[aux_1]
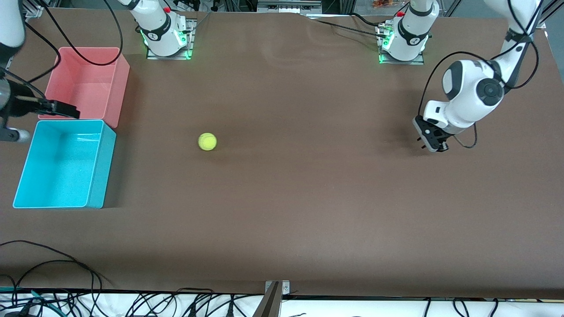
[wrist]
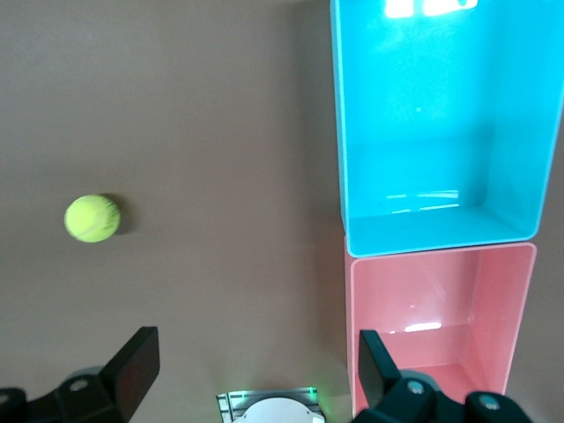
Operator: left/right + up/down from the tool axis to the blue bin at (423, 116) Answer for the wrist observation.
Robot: right by 20.7 cm; up by 15.8 cm
